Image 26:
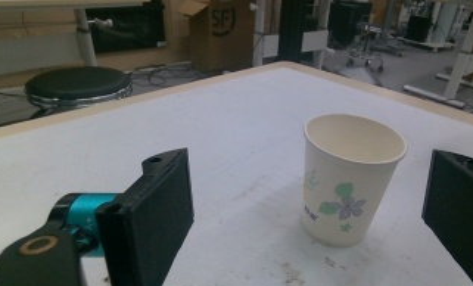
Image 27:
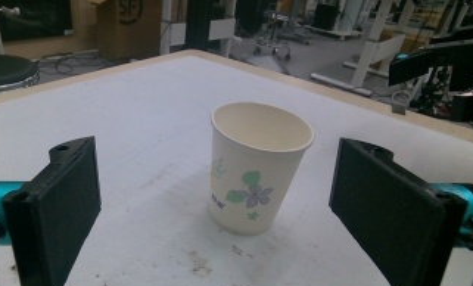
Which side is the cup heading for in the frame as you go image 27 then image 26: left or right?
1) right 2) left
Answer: 1
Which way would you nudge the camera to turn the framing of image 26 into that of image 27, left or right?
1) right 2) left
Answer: 1
